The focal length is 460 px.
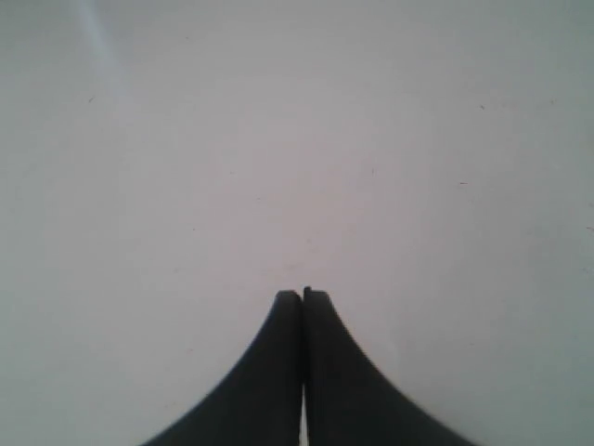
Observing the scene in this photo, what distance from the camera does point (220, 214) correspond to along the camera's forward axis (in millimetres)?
318

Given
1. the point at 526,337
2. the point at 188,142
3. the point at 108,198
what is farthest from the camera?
the point at 188,142

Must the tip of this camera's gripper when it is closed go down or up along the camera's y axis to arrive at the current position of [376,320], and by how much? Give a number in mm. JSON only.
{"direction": "down", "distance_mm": 32}

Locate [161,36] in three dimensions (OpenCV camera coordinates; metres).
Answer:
(-0.161, -0.198, 0.551)

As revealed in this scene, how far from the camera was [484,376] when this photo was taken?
8.73 inches

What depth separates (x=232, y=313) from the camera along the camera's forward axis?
0.849 ft

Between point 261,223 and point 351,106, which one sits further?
point 351,106

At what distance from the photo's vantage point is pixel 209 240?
0.301 m

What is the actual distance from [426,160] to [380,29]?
240 millimetres

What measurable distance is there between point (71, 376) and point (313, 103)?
0.929ft

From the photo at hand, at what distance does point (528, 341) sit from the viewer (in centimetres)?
23.3

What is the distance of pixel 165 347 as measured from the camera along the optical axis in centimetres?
24.8

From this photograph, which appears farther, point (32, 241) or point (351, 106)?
point (351, 106)

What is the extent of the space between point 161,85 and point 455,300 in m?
0.350

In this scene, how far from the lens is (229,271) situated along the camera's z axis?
11.06 inches

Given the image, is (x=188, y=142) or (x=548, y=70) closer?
(x=188, y=142)

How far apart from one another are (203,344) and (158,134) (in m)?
0.214

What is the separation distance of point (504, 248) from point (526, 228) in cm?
2.4

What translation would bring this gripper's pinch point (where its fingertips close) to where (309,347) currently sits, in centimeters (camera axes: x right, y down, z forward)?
(0.1, -0.4, -3.0)

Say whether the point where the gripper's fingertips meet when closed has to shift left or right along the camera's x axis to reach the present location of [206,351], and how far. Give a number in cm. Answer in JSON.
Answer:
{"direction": "left", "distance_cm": 4.9}

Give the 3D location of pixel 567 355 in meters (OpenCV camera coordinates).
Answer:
(0.133, 0.075, 0.226)

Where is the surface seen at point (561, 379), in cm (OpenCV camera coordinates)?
(12.6, 8.3, 21.7)

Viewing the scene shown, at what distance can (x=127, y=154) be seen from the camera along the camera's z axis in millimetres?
378

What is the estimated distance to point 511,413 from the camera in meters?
0.208

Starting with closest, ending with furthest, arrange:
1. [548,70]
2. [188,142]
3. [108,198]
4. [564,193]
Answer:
[564,193]
[108,198]
[188,142]
[548,70]

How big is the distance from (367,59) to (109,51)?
0.966 feet

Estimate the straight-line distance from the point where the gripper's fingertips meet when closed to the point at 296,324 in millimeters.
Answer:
24
